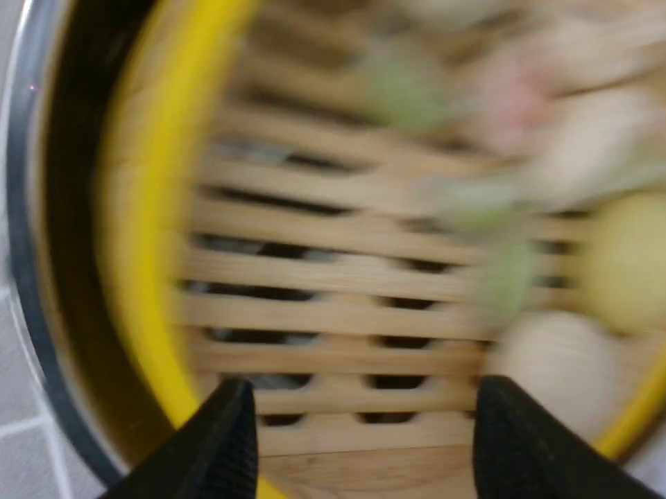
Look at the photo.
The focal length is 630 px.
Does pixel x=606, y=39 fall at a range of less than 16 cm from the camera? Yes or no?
No
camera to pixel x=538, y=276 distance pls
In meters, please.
0.226 m.
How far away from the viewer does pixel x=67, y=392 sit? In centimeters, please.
Around 16.4 cm.
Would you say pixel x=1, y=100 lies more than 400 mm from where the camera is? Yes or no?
No
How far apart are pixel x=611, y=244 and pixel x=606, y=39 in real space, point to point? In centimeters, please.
My estimate is 7.1 cm.
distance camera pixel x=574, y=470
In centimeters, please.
It's roughly 8.1 cm from the lens.
